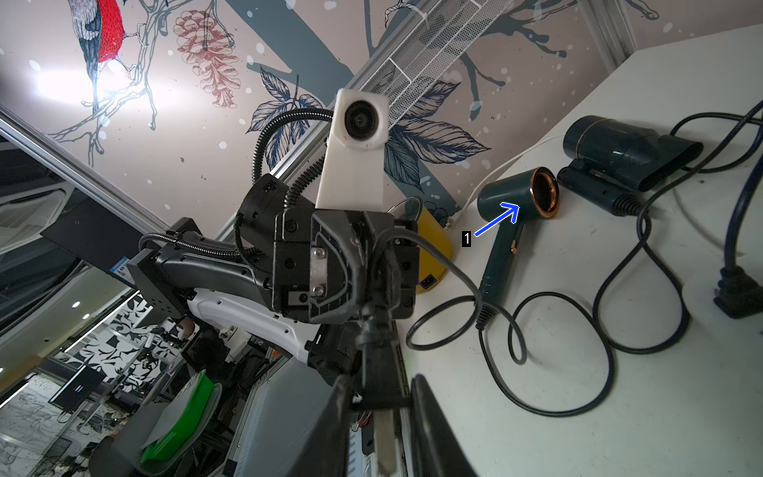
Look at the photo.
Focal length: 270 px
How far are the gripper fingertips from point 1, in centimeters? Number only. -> 41.4
